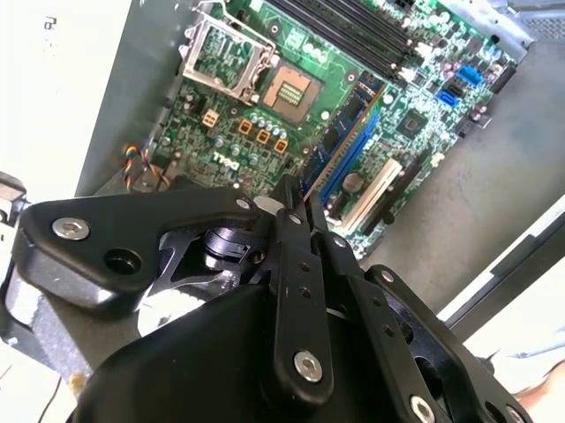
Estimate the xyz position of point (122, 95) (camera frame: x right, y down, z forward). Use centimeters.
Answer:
(-8.9, -6.5, 19.4)

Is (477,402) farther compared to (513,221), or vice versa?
(513,221)

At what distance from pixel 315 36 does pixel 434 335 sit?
0.849 feet

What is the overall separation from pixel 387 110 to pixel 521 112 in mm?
104

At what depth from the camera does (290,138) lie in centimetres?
32.5

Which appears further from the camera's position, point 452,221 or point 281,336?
point 452,221

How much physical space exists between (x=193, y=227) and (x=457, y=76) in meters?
0.294

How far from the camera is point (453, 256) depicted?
27.6cm

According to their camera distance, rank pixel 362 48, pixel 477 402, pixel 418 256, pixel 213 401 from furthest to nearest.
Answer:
1. pixel 418 256
2. pixel 362 48
3. pixel 477 402
4. pixel 213 401

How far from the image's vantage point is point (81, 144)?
179 mm

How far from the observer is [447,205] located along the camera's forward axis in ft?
1.010

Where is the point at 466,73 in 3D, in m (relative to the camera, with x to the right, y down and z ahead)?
(0.158, -0.118, 0.296)

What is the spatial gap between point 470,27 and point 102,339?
1.106ft

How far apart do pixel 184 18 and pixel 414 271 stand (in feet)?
0.895

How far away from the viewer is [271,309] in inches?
3.03

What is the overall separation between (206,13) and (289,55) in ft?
0.241

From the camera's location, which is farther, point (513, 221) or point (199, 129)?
point (199, 129)

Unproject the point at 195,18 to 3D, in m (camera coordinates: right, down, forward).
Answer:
(-0.065, -0.145, 0.261)

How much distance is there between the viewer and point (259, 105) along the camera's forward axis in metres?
0.308

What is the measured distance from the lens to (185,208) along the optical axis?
0.323 ft

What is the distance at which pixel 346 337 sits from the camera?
83 millimetres

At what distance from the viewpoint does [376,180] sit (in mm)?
340

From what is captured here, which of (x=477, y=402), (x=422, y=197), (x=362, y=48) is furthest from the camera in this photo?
(x=422, y=197)
